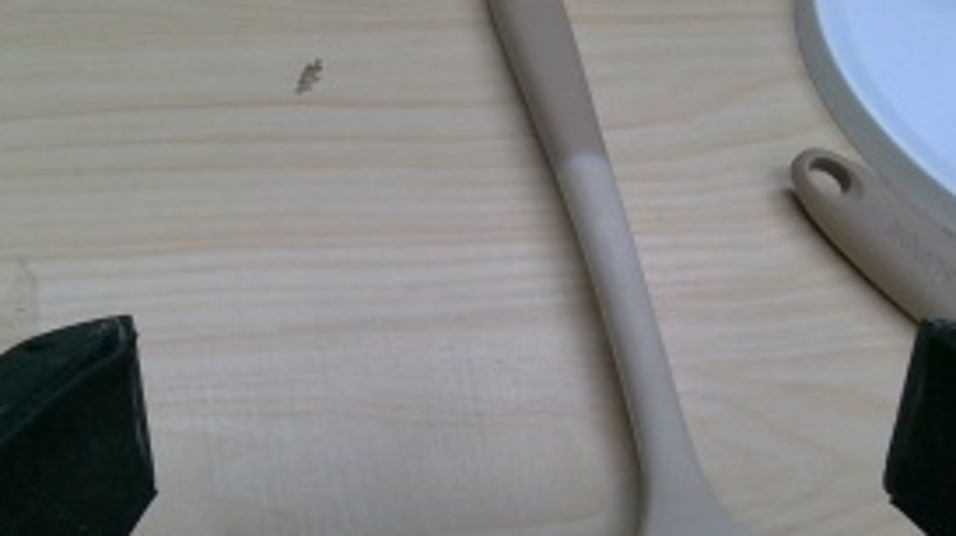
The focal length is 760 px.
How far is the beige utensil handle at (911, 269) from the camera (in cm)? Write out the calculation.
Real span ≈ 2.4 cm
Edges: (887, 295), (948, 232)
Apparent span = √((948 − 887)² + (295 − 232)²) = 88 px
Depth = focal length × real span ÷ apparent span = 760 × 2.4 ÷ 88 = 20.7 cm
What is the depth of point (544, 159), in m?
0.239
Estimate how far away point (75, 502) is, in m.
0.076
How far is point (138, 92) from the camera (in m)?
0.234
